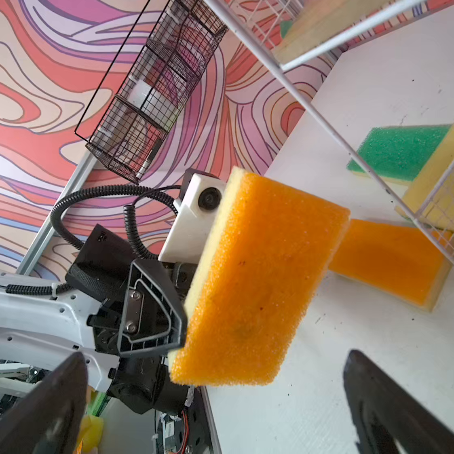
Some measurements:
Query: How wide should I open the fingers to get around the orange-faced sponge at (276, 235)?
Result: 6.7 centimeters
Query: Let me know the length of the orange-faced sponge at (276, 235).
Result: 11.2 centimeters
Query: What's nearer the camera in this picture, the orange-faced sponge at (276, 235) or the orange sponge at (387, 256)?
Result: The orange-faced sponge
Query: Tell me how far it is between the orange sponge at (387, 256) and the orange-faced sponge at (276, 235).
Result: 21.9 centimeters
